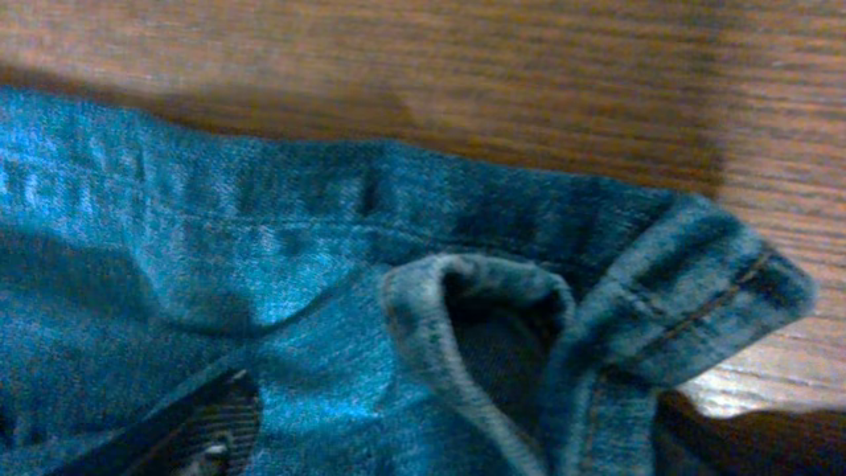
left/right shift for the jeans located at [463, 306]	9 millimetres to the right
